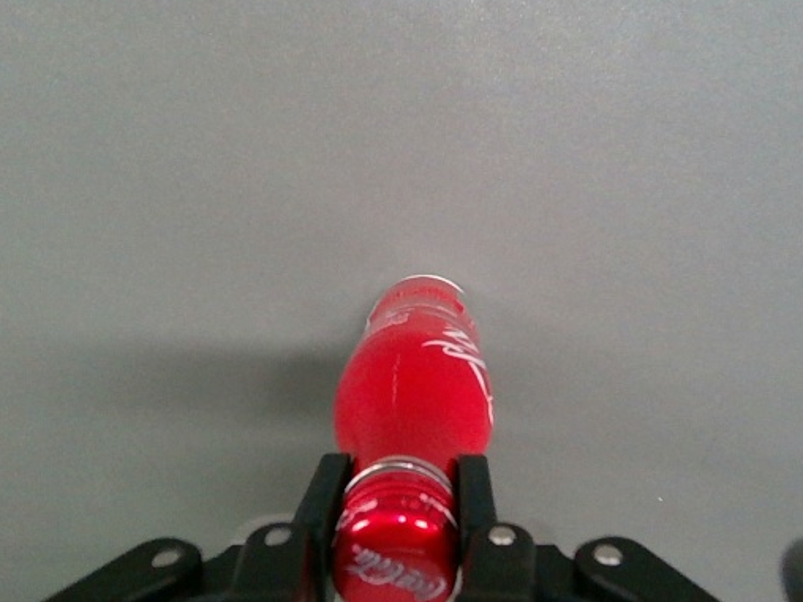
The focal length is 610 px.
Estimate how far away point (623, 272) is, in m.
0.299
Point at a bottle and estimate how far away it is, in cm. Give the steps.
Pixel: (414, 405)
Edge pixels: (340, 448), (483, 450)
Apparent span = sqrt((483 - 340)^2 + (450 - 448)^2) = 143 px
True span: about 3.9 cm
Distance = focal length * true span / apparent span = 610 * 3.9 / 143 = 16.6 cm
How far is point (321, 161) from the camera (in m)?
0.284
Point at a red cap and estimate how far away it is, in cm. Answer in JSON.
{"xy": [397, 533], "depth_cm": 11.7}
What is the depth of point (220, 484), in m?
0.311
